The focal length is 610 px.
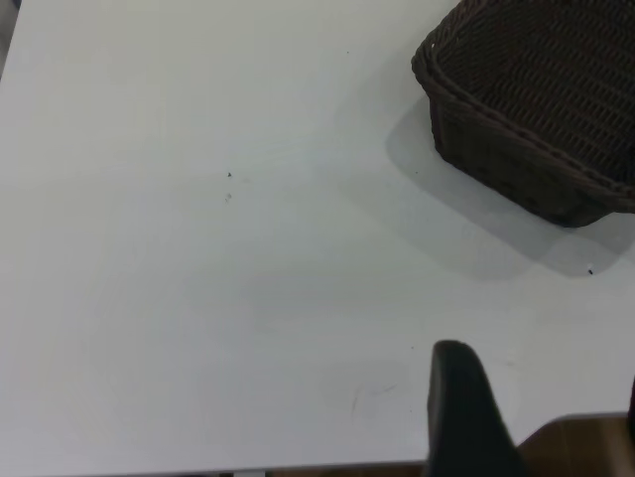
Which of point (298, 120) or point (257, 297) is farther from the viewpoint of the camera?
point (298, 120)

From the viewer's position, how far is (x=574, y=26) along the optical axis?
0.543 m

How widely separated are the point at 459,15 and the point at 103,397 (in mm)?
370

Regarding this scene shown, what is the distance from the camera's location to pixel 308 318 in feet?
1.462

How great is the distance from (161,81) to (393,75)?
0.208m

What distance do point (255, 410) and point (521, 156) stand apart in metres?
0.245

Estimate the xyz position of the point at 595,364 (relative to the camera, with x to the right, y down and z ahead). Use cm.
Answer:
(18.8, 8.2, 42.4)

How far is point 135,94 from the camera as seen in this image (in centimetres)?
54.3

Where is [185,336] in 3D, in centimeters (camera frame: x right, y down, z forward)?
(-10.1, 6.6, 44.3)

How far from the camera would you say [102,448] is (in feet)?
1.347

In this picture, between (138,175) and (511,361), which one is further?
(138,175)

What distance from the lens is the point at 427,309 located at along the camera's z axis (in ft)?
1.462

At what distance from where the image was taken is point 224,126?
0.525m

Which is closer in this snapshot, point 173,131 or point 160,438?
point 160,438

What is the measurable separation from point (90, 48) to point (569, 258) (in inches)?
18.01

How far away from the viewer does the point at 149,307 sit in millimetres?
454

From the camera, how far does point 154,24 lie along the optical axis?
57.9cm

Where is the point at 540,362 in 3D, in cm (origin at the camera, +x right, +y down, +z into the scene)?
(15.0, 8.1, 42.6)

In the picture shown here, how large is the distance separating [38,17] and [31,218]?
22.4cm

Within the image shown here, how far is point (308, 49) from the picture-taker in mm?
560

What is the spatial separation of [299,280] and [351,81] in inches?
7.71
